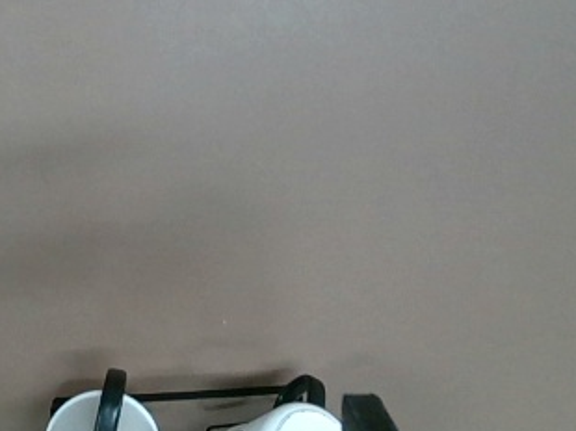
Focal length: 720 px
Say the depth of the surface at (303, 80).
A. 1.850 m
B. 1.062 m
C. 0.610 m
C

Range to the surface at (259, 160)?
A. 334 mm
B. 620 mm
B

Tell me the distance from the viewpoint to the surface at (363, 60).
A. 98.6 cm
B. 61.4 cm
B

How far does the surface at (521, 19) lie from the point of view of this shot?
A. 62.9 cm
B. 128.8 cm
A

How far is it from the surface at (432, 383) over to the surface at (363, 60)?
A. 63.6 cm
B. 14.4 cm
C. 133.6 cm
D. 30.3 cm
D

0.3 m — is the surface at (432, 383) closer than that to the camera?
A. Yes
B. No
B

